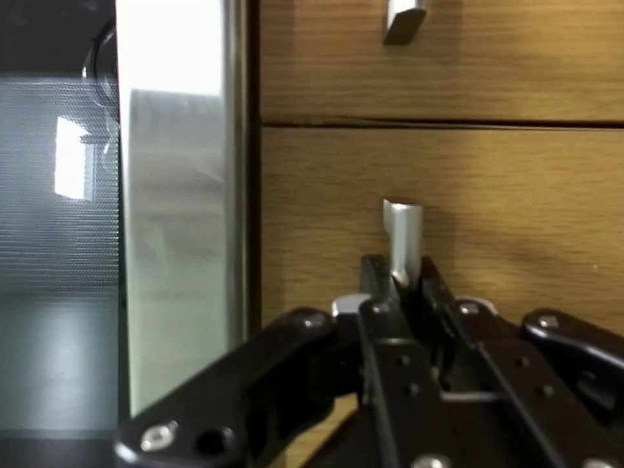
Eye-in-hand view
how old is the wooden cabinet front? i can't tell its age from the photo.
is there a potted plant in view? no, there isn't
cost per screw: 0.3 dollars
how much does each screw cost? 0.3 dollars
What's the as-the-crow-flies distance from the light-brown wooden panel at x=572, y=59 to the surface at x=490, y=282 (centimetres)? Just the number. 8.7
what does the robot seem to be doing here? it looks like it's gripping a metal handle, maybe to open or close a drawer or cabinet.
